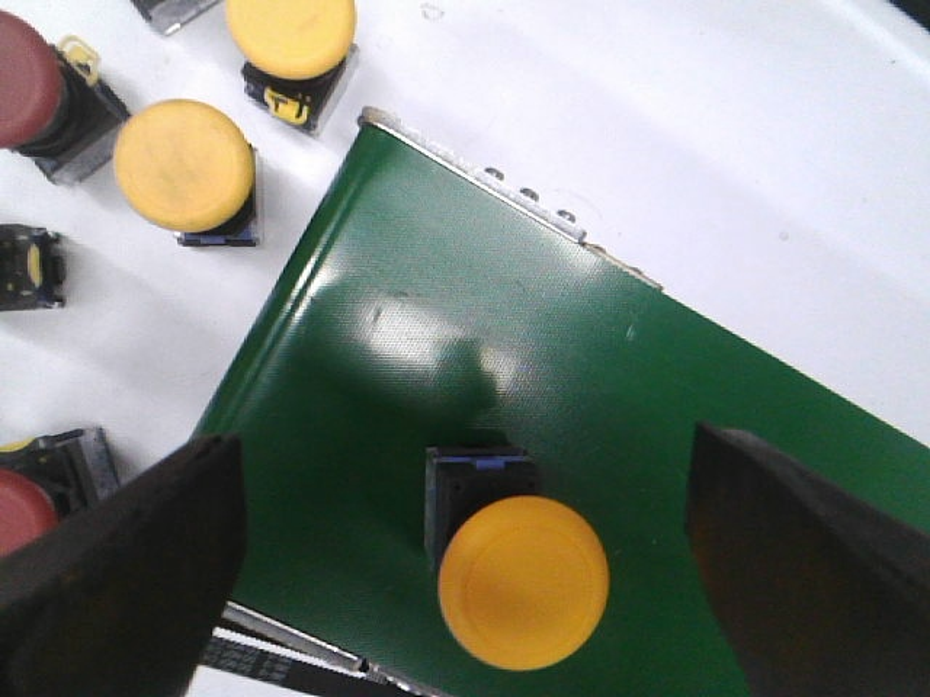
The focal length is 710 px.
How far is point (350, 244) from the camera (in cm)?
22.1
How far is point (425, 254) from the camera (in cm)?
22.4
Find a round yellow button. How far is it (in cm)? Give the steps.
Location: (295, 39)
Edge pixels: (234, 39), (352, 39)
Span in pixels = 352 − 234 = 118 px
Actual span ≈ 3.4 cm
Depth = focal length × actual span / span in pixels = 710 × 3.4 / 118 = 20.5 cm
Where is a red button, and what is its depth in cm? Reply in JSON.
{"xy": [31, 76], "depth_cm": 19.9}
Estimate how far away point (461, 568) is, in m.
0.15
